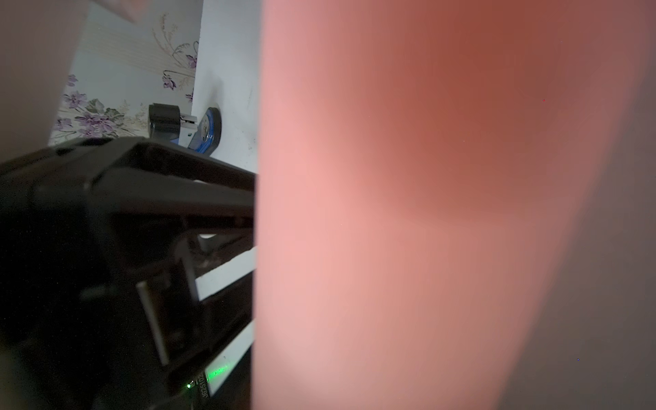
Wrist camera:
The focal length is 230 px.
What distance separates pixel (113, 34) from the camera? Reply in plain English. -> Pixel (113, 34) sits about 319 mm away.
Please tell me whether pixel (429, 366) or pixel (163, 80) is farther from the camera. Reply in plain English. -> Pixel (163, 80) is further.
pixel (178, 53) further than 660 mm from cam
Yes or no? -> no
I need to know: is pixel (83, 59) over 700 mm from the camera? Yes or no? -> no
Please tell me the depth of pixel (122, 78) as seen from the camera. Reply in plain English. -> Around 346 mm.
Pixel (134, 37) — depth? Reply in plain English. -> About 331 mm.
